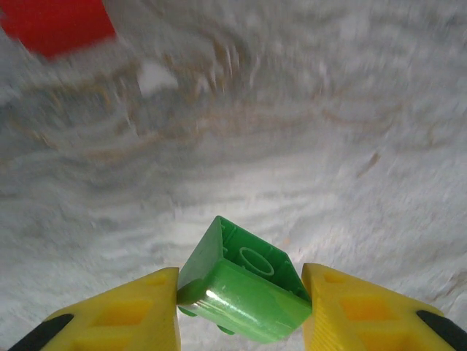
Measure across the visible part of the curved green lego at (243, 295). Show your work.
True size ~ 3.1 cm
Endpoints: (224, 331), (271, 245)
Size in pixels = sqrt((271 - 224)**2 + (331 - 245)**2) = 98 px
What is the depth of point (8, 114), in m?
0.148
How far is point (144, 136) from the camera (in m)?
0.163
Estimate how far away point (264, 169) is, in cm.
17.9
